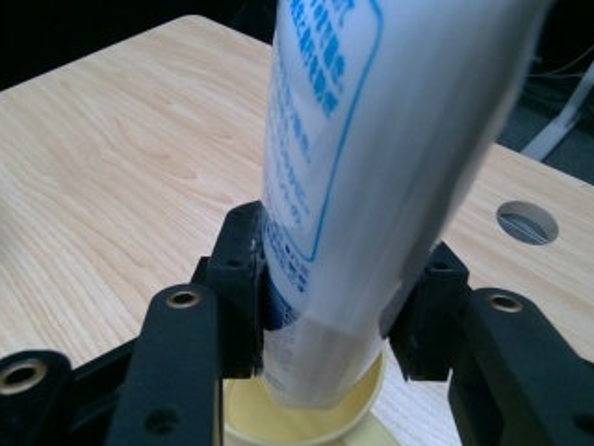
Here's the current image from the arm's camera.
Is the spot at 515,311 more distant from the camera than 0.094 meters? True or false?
false
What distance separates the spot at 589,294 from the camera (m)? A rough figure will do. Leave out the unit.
0.30
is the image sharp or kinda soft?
It's a bit soft and grainy, and the small print is hard to read.
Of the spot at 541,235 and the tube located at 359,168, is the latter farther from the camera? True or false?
false
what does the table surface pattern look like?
It has a light wood grain pattern.
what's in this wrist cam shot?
A black gripper is holding a white tube with blue print over a yellow cup on a light wood-look table.
